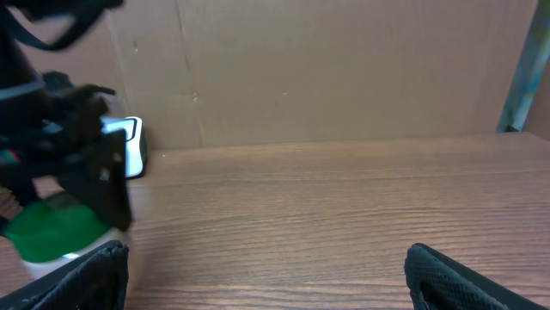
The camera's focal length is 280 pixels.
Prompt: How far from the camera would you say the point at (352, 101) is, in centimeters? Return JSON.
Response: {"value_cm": 60.0}

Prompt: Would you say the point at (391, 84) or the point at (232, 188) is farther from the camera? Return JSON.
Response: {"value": "point at (391, 84)"}

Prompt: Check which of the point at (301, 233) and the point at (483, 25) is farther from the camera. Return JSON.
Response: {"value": "point at (483, 25)"}

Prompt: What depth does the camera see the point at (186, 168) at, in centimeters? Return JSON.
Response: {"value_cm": 55.8}

